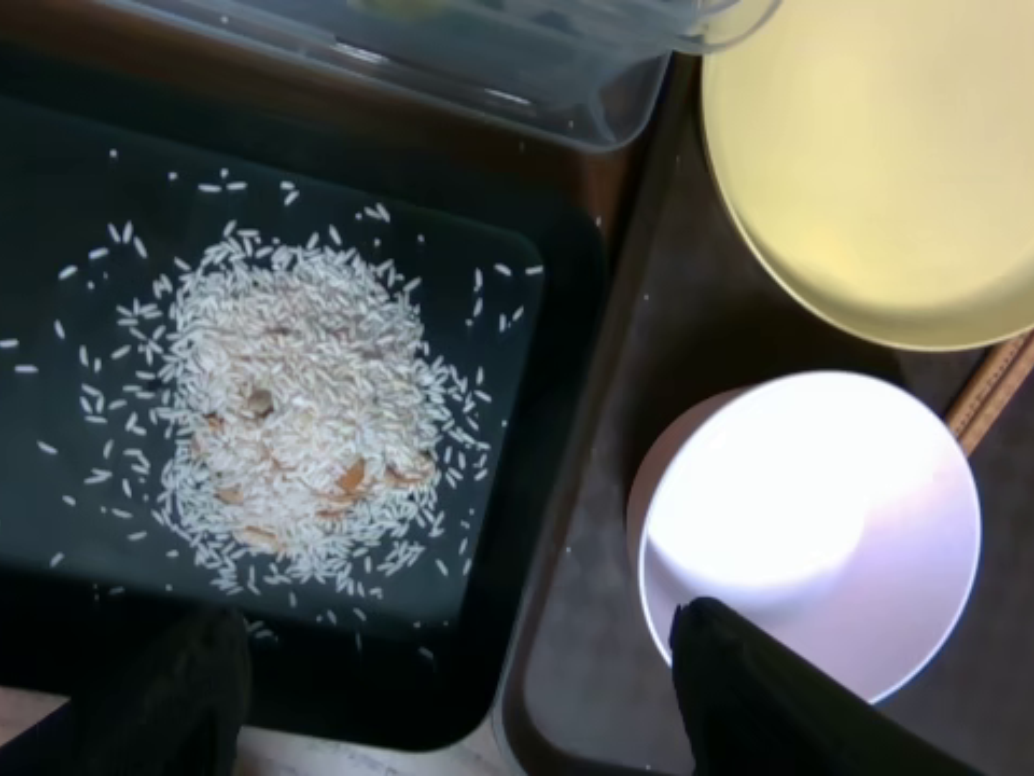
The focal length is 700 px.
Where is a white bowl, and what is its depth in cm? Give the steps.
Location: (806, 514)
Edge pixels: (632, 493), (977, 559)
Apparent size = sqrt((977 - 632)^2 + (559 - 493)^2) = 351 px
True size ≈ 12.4 cm
Depth = focal length * true size / apparent size = 700 * 12.4 / 351 = 24.7 cm
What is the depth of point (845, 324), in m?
0.254
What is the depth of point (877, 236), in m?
0.264
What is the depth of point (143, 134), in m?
0.231
